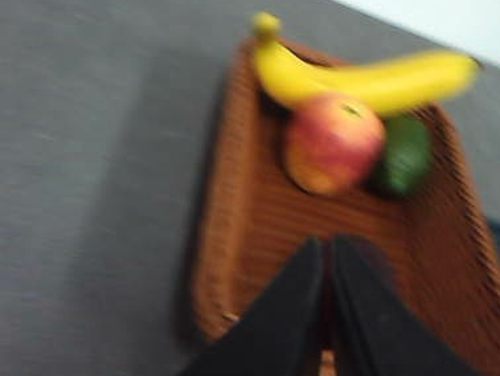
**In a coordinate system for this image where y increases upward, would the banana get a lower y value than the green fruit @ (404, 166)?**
no

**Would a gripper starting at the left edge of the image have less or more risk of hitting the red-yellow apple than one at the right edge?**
less

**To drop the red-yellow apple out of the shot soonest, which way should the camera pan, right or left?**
left

